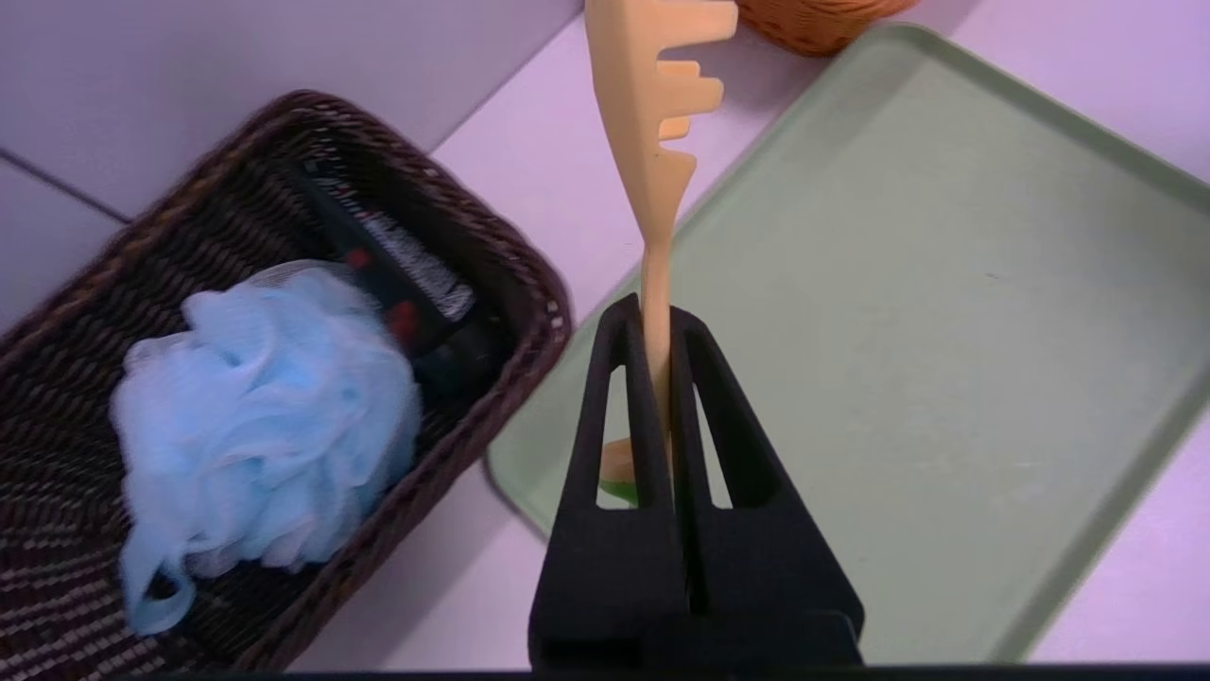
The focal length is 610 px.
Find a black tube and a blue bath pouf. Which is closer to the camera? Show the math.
Black tube: pixel (397, 275), depth ≈ 28.7 cm
Blue bath pouf: pixel (266, 417), depth ≈ 25.0 cm
Depths: 25.0 < 28.7
Closer: blue bath pouf
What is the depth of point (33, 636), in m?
0.286
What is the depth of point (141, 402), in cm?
25.0
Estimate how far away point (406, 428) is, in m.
0.286
